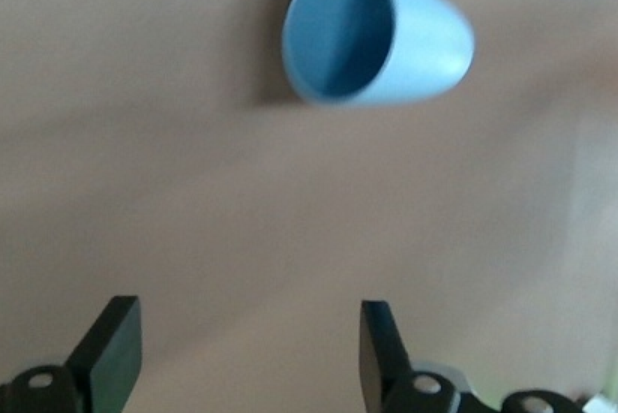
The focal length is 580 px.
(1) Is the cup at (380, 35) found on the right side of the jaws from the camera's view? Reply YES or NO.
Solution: YES.
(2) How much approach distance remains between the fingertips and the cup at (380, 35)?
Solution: Something like 15.6cm.
